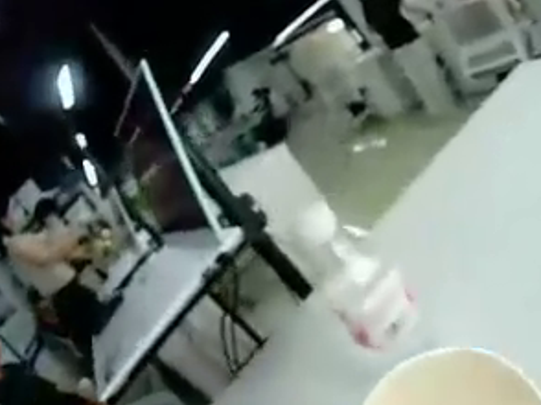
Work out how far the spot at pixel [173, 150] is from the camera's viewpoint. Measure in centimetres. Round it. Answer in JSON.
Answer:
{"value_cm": 45}
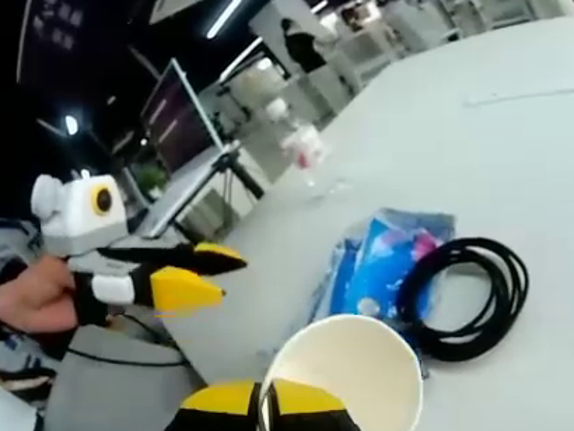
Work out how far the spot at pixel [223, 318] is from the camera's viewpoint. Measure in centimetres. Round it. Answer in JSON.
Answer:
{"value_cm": 40}
